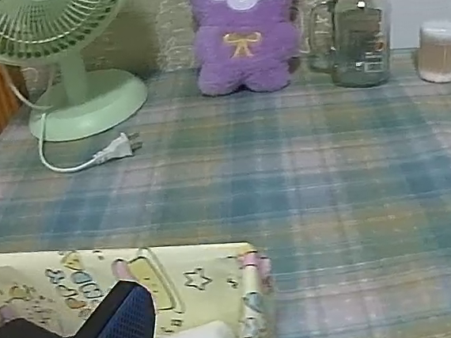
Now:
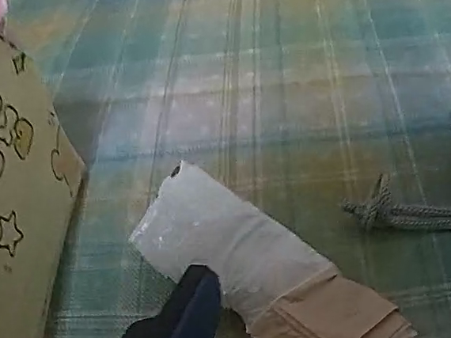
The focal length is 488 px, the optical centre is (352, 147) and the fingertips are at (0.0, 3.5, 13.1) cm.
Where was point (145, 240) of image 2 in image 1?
out of view
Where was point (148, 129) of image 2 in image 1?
[311, 318]
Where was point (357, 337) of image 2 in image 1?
out of view
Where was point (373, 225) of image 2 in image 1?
out of view
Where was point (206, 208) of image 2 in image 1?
out of view
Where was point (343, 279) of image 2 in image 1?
out of view
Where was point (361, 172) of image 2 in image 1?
[446, 335]
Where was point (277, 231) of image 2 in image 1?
out of view
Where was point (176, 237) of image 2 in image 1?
out of view
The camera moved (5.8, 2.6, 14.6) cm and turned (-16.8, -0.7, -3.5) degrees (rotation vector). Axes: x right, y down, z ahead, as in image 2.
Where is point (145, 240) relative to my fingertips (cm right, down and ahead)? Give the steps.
Same point in image 1: out of view, so can't triangulate
Depth by eye ≈ 14.2 cm
Right of the camera ≈ -6.5 cm
Down from the camera ≈ 2.9 cm
Offset = (right, down, depth) − fingertips = (-6.5, 2.9, 14.2) − (0.0, 3.5, 13.1) = (-6.5, -0.6, 1.1) cm
Would closing now pinch that exact spot? no
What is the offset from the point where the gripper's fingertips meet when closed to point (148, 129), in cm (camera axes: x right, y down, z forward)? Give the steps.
Same point in image 1: (311, 318)
Lens distortion: large, but it has little effect on this depth
With the camera's turn undone = (311, 318) rotated by (16.8, 0.7, 3.5) degrees = (314, 166)
Shift in x = 314 − 148 = 166 px
Pixels from centre = 314 − 352 = -38 px
Depth = (focal length × move right − pixels from centre × move ahead) / shift = (488 × 5.8 − (-38) × 14.6) / 166 = (2830.4 − (-554.8)) / 166 = 3385.2 / 166 = 20.4 cm
Right of the camera ≈ -9.1 cm
Down from the camera ≈ -0.8 cm
Offset = (right, down, depth) − fingertips = (-9.1, -0.8, 20.4) − (0.0, 3.5, 13.1) = (-9.1, -4.3, 7.3) cm
Would closing now pinch that exact spot? no
